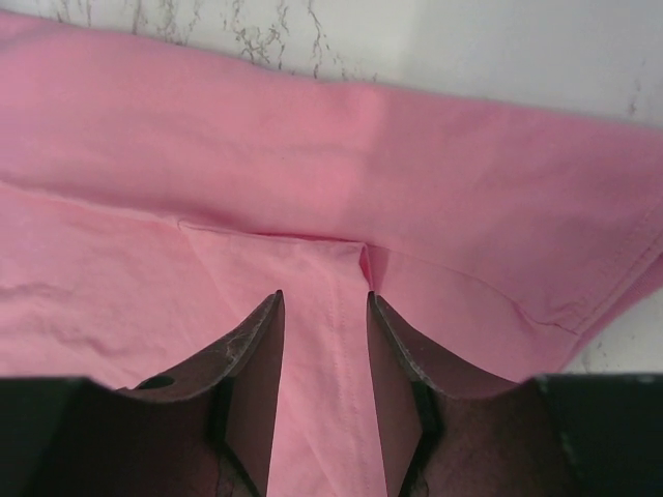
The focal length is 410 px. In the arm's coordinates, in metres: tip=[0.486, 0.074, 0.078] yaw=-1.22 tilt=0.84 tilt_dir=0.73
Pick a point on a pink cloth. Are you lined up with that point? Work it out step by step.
Pink cloth: at (180, 183)
Spot straight below the gripper: (372, 278)
Error right in the image ≈ -0.123 m
Error up in the image ≈ 0.051 m
Image right, in the arm's axes = (cos(yaw), sin(yaw)) = (cos(-1.22), sin(-1.22)) = (0.344, -0.939)
Image up, in the arm's axes = (-sin(yaw), cos(yaw)) = (0.939, 0.344)
Move = error right · image right + error up · image up = -0.123 · (0.344, -0.939) + 0.051 · (0.939, 0.344) = (0.006, 0.133) m
New position = tip + move = (0.486, 0.074) + (0.006, 0.133) = (0.492, 0.207) m
Length of the move = √(0.006² + 0.133²) = 0.133 m
Lined up (within 0.02 m)? 0.133 ≥ 0.02, so no
